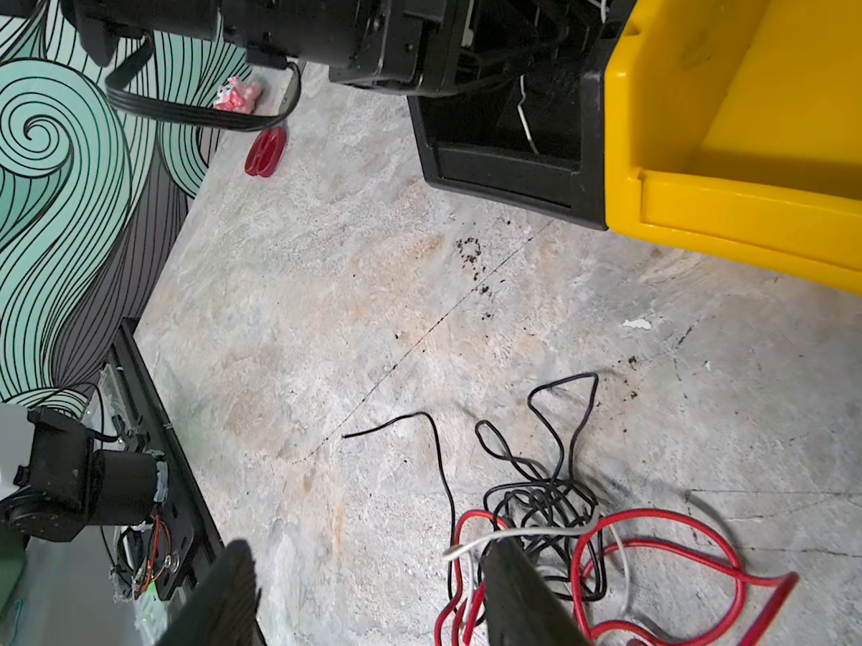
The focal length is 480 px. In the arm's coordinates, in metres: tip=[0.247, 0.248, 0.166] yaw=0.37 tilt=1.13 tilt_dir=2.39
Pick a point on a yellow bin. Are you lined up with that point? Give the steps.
Yellow bin: at (822, 87)
Going straight down, the gripper lands at: (627, 561)
Offset right in the image ≈ 0.118 m
Offset up in the image ≈ 0.158 m
Image right, in the arm's axes = (cos(yaw), sin(yaw)) = (cos(0.37), sin(0.37)) = (0.932, 0.362)
Image up, in the arm's axes = (-sin(yaw), cos(yaw)) = (-0.362, 0.932)
Move = offset right × image right + offset up × image up = 0.118 × (0.932, 0.362) + 0.158 × (-0.362, 0.932) = (0.053, 0.190) m
New position = tip + move = (0.247, 0.248) + (0.053, 0.190) = (0.300, 0.438) m
Length of the move = √(0.053² + 0.190²) = 0.197 m
Lined up (within 0.02 m)? 0.197 ≥ 0.02, so no
